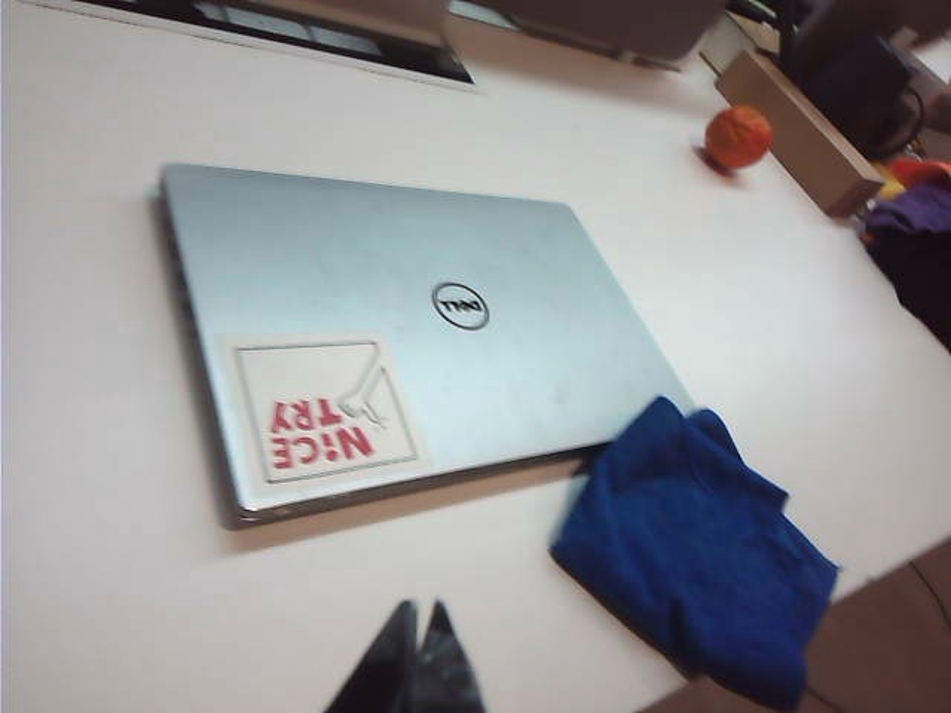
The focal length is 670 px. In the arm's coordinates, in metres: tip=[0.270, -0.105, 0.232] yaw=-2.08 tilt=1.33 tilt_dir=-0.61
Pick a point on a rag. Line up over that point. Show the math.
Rag: pixel (699, 550)
Where the gripper would land: below the image
Gap right in the image ~ 0.233 m
Gap up in the image ~ 0.175 m
Image right, in the arm's axes = (cos(yaw), sin(yaw)) = (cos(-2.08), sin(-2.08)) = (-0.487, -0.873)
Image up, in the arm's axes = (-sin(yaw), cos(yaw)) = (0.873, -0.487)
Move = gap right * image right + gap up * image up = 0.233 * (-0.487, -0.873) + 0.175 * (0.873, -0.487) = (0.039, -0.289) m
Goal = tip + move = (0.270, -0.105) + (0.039, -0.289) = (0.309, -0.394) m
Length of the move = sqrt(0.039**2 + (-0.289)**2) = 0.292 m
Already lined up (within 0.02 m)? 0.292 >= 0.02, so no
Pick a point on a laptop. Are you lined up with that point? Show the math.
Laptop: pixel (409, 326)
Where the gripper would land: below the image
Gap right in the image ~ 0.031 m
Gap up in the image ~ 0.264 m
Image right, in the arm's axes = (cos(yaw), sin(yaw)) = (cos(-2.08), sin(-2.08)) = (-0.487, -0.873)
Image up, in the arm's axes = (-sin(yaw), cos(yaw)) = (0.873, -0.487)
Move = gap right * image right + gap up * image up = 0.031 * (-0.487, -0.873) + 0.264 * (0.873, -0.487) = (0.215, -0.156) m
Goal = tip + move = (0.270, -0.105) + (0.215, -0.156) = (0.485, -0.261) m
Length of the move = sqrt(0.215**2 + (-0.156)**2) = 0.266 m
Lined up (within 0.02 m)? 0.266 >= 0.02, so no
